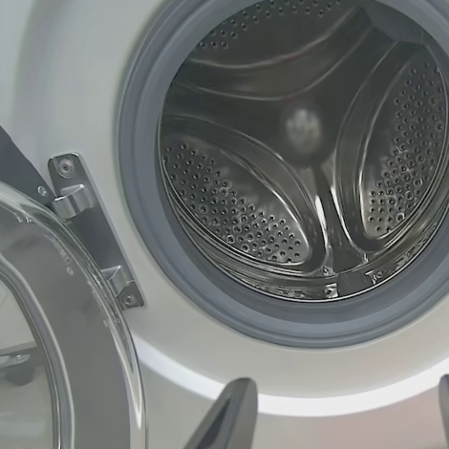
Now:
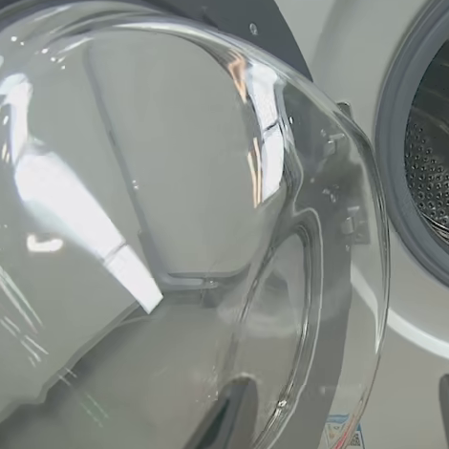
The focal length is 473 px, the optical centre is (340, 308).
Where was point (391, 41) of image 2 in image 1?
[120, 81]
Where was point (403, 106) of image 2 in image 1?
[153, 153]
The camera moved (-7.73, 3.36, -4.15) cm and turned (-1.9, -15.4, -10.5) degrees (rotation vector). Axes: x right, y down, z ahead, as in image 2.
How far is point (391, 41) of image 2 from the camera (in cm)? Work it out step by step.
Same point in image 1: (120, 81)
Lens distortion: too large to triangulate
Depth ~ 40.5 cm
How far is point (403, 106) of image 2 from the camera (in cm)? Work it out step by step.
Same point in image 1: (153, 153)
Lens distortion: small
Corrected for the turn = (153, 153) rotated by (1.9, 15.4, 10.5) degrees = (317, 126)
Shift in x = 317 - 403 = -86 px
Pixels from centre = 317 - 340 = -23 px
Depth = (focal length * move right - pixels from centre * move ahead) / shift = (473 * (-7.73) - (-23) * (-4.15)) / (-86) = (-3656.29 - 95.45) / (-86) = -3751.74 / (-86) = 43.6 cm
